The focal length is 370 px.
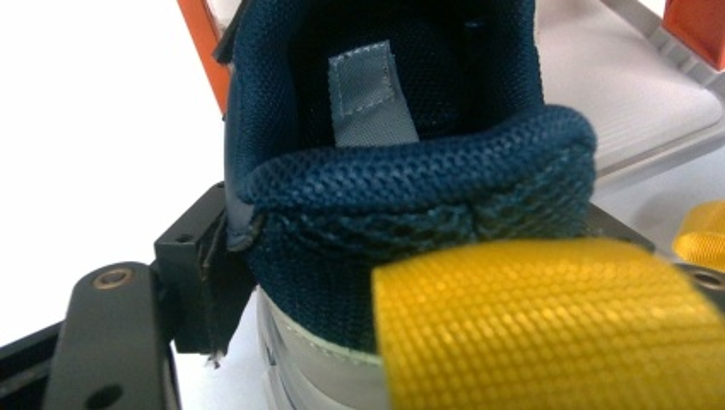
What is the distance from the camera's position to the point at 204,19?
116mm

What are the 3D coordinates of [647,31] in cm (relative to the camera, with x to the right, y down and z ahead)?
(16.4, -10.0, 21.2)

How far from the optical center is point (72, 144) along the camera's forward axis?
0.187m

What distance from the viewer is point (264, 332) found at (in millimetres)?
141

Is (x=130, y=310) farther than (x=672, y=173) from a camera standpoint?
No

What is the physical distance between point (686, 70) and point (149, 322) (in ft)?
0.875

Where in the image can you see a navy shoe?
(402, 180)

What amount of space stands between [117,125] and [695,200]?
284mm

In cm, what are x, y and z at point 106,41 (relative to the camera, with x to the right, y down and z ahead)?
(-15.7, -10.0, 22.5)

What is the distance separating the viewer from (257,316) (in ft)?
0.464

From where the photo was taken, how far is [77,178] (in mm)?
176

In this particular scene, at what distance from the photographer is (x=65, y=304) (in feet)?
0.485

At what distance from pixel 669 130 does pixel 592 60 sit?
54mm

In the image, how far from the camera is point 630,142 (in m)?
0.177

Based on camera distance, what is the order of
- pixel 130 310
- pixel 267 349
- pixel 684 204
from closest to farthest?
pixel 130 310, pixel 267 349, pixel 684 204

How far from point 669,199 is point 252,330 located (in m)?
0.191

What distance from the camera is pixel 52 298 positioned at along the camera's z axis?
14.9 cm

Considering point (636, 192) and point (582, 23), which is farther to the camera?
point (582, 23)
